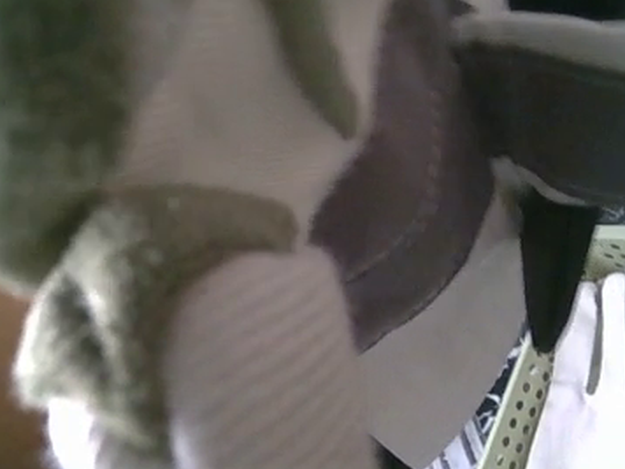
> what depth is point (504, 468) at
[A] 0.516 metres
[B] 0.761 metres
[A] 0.516 metres
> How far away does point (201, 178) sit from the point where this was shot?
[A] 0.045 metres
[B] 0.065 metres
[A] 0.045 metres
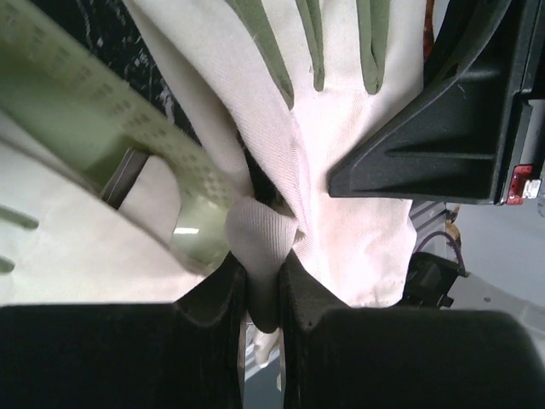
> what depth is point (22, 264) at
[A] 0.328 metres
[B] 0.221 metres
[B] 0.221 metres
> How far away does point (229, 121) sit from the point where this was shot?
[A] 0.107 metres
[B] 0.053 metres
[A] 0.107 metres
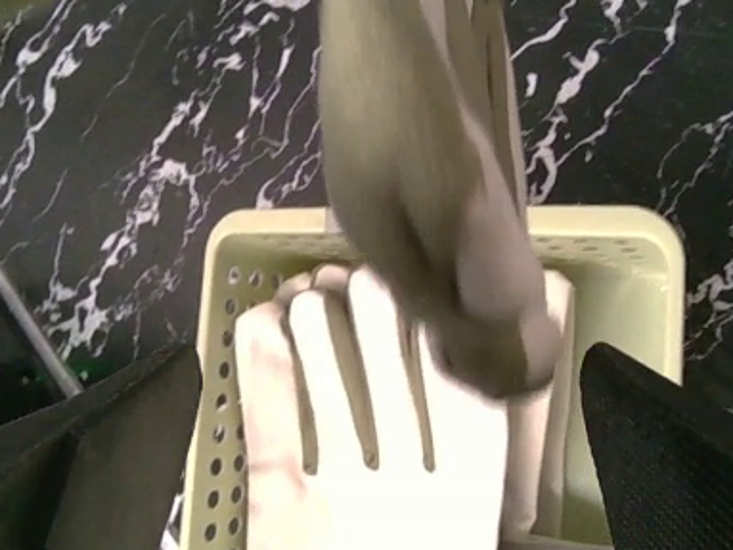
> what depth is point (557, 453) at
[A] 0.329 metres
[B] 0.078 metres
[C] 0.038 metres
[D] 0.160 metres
[A] 0.329 metres
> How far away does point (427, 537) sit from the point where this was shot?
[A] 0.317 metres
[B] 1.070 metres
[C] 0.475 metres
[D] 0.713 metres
[A] 0.317 metres
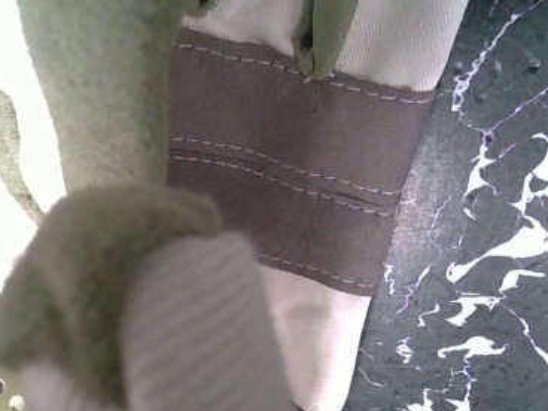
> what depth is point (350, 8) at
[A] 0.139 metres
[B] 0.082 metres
[A] 0.139 metres
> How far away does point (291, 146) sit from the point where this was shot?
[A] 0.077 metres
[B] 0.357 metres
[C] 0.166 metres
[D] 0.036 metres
[C] 0.166 metres
